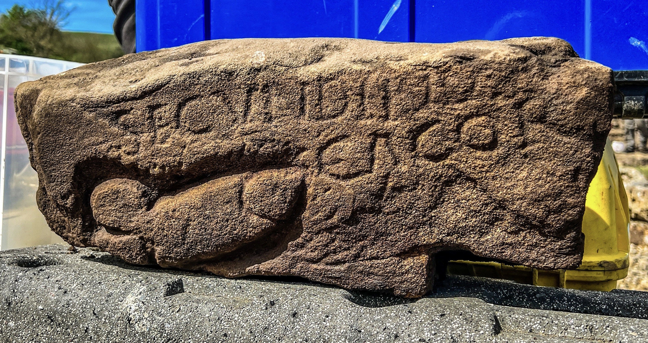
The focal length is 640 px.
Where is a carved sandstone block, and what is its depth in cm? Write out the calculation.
Pixel: (325, 155)
Edges: (34, 160), (601, 151)
Apparent size = sqrt((601 - 34)^2 + (160 - 151)^2) = 567 px
Actual size: about 38.0 cm
Depth = focal length * actual size / apparent size = 640 * 38.0 / 567 = 42.9 cm
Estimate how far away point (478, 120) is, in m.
0.39
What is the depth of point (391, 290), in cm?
43.1
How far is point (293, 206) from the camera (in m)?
0.43
